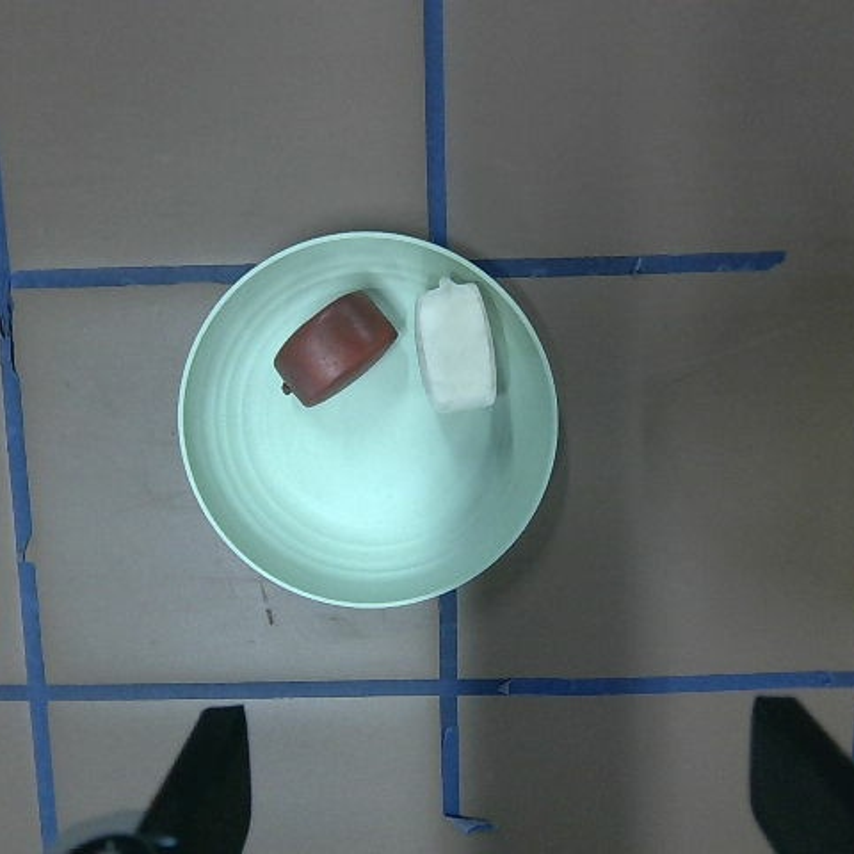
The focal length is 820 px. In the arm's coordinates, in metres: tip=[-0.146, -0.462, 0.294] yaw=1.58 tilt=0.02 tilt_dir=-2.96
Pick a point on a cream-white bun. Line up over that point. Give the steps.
Cream-white bun: at (456, 344)
Where the gripper would land: (458, 484)
Error right in the image ≈ 0.000 m
Error up in the image ≈ 0.077 m
Image right, in the arm's axes = (cos(yaw), sin(yaw)) = (cos(1.58), sin(1.58)) = (-0.009, 1.000)
Image up, in the arm's axes = (-sin(yaw), cos(yaw)) = (-1.000, -0.009)
Move = error right * image right + error up * image up = 0.000 * (-0.009, 1.000) + 0.077 * (-1.000, -0.009) = (-0.077, -0.001) m
Goal = tip + move = (-0.146, -0.462) + (-0.077, -0.001) = (-0.223, -0.463) m
Length of the move = sqrt((-0.077)^2 + (-0.001)^2) = 0.077 m
Lined up already (within 0.02 m)? 0.077 >= 0.02, so no
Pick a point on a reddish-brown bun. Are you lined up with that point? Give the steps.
Reddish-brown bun: at (337, 349)
Where the gripper would land: (458, 484)
Error right in the image ≈ -0.060 m
Error up in the image ≈ 0.076 m
Image right, in the arm's axes = (cos(yaw), sin(yaw)) = (cos(1.58), sin(1.58)) = (-0.009, 1.000)
Image up, in the arm's axes = (-sin(yaw), cos(yaw)) = (-1.000, -0.009)
Move = error right * image right + error up * image up = -0.060 * (-0.009, 1.000) + 0.076 * (-1.000, -0.009) = (-0.075, -0.061) m
Goal = tip + move = (-0.146, -0.462) + (-0.075, -0.061) = (-0.221, -0.523) m
Length of the move = sqrt((-0.075)^2 + (-0.061)^2) = 0.097 m
Lined up (within 0.02 m)? 0.097 >= 0.02, so no
